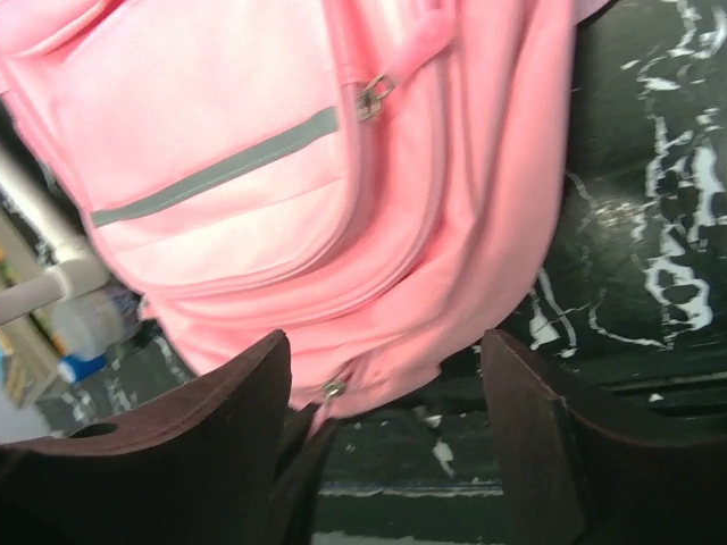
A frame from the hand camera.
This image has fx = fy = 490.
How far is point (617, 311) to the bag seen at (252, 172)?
About 206mm.
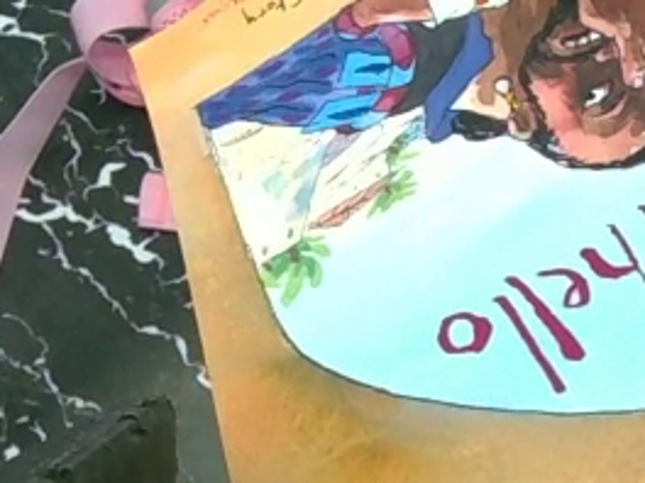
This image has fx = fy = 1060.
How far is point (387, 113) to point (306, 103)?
About 22mm.
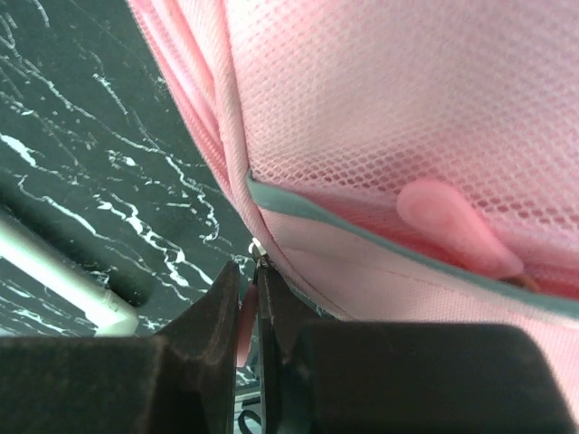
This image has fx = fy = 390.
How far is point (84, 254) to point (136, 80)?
About 199mm.
